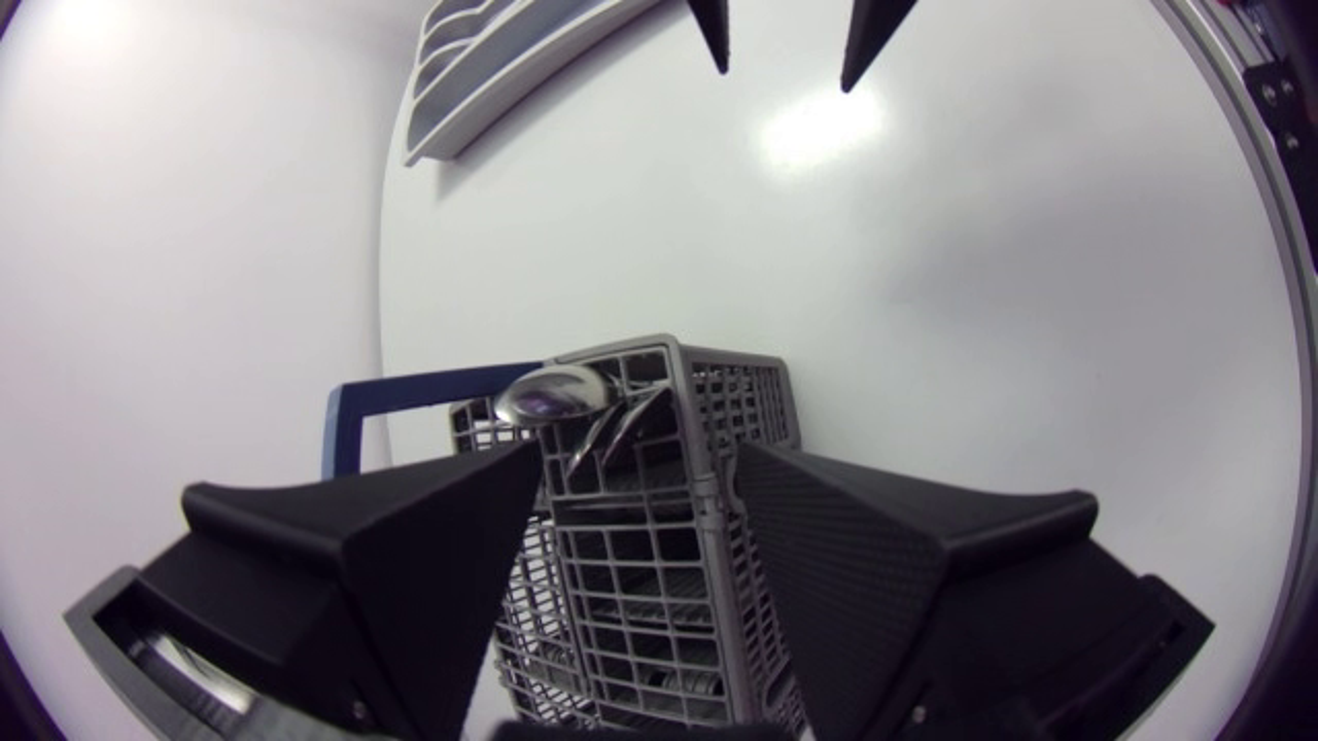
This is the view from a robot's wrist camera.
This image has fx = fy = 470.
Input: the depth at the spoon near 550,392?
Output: 6.1 in
